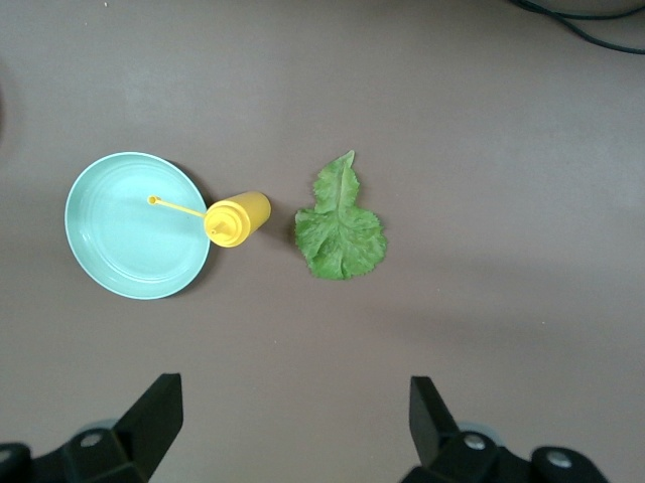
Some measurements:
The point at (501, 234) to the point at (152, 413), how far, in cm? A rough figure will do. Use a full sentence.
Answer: The 3D distance between the point at (501, 234) and the point at (152, 413) comes to 49 cm.
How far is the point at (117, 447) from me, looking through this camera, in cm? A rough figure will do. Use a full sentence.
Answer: The point at (117, 447) lies at roughly 11 cm from the camera.
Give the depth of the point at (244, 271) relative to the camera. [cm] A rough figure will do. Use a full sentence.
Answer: Measured from the camera, the point at (244, 271) is 55 cm away.
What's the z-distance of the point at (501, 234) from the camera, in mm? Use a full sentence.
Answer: Relative to the camera, the point at (501, 234) sits at a depth of 518 mm.
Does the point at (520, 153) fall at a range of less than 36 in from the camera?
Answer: Yes.
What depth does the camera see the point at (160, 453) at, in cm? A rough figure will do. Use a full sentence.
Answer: The point at (160, 453) is at a depth of 13 cm.
